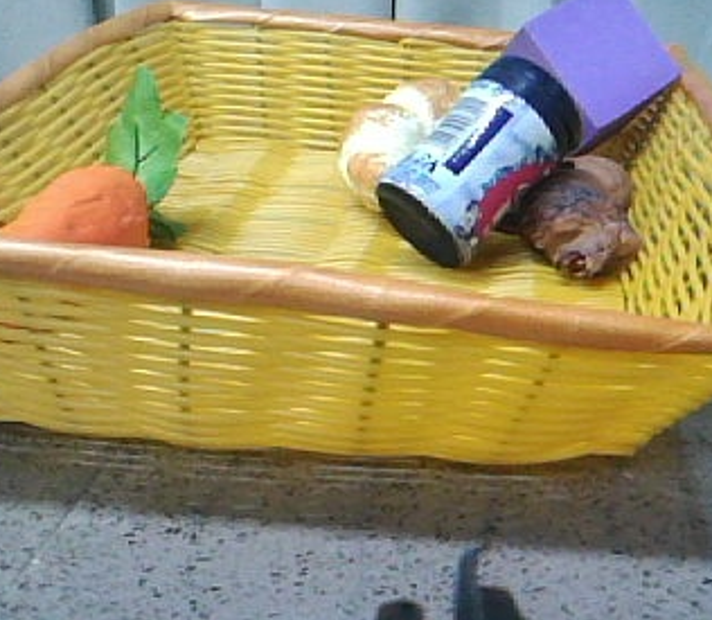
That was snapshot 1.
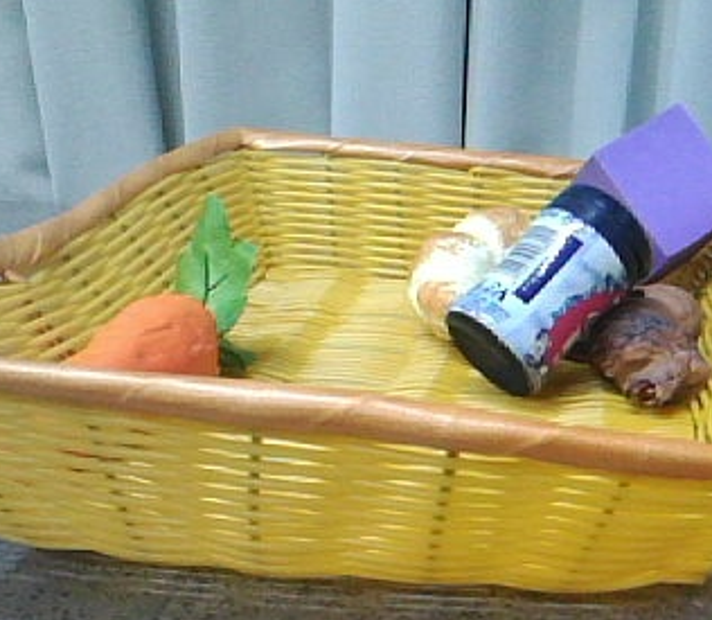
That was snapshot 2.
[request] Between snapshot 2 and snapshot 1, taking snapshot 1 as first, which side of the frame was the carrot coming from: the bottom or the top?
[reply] the top
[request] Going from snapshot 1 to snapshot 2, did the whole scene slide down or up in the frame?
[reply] down
